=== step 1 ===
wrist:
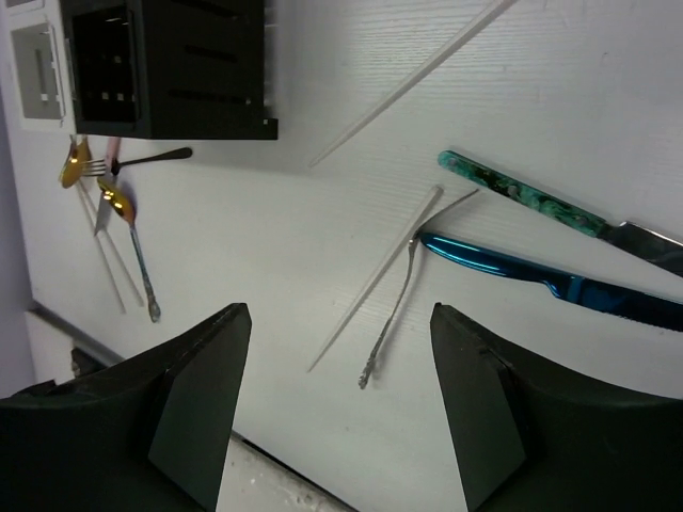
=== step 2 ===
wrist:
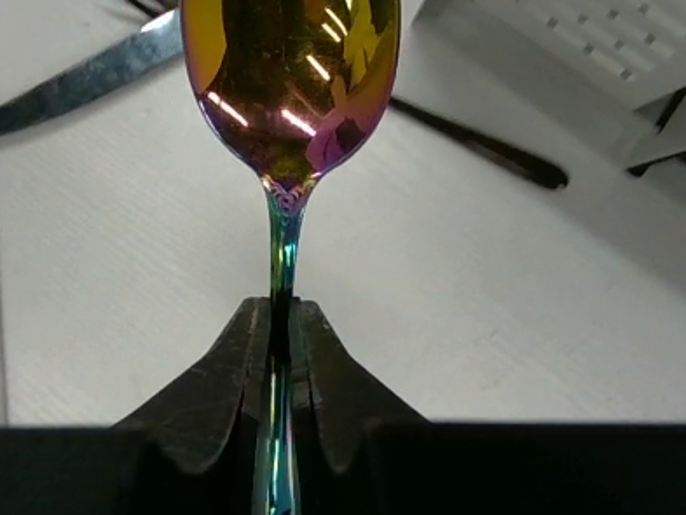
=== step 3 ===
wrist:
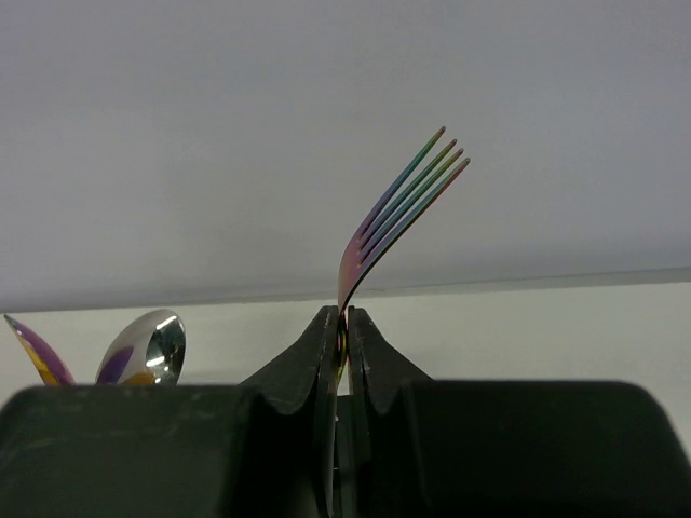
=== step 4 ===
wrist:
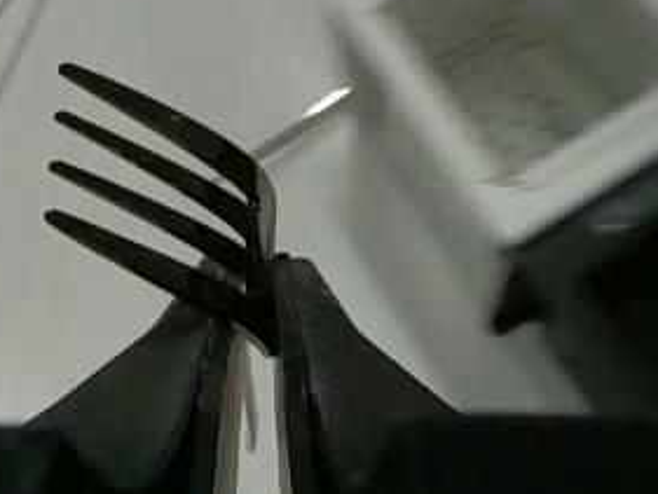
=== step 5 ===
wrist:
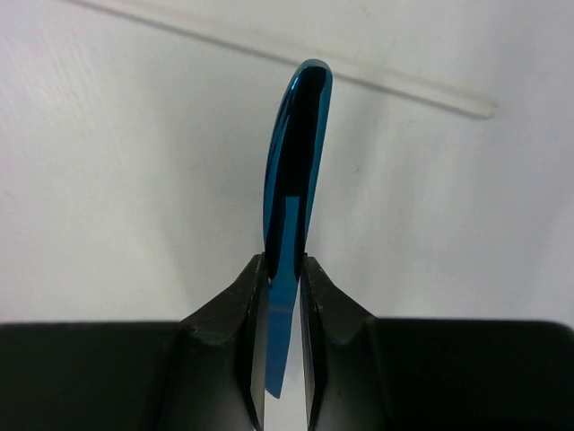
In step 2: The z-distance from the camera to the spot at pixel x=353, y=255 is 281 millimetres.
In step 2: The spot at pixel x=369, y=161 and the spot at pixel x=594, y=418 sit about 137 millimetres from each other.
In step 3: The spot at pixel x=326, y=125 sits 289 millimetres from the camera.
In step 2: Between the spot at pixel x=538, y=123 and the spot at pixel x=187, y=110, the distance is 144 millimetres.
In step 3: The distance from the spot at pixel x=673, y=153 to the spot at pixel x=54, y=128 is 443 millimetres.
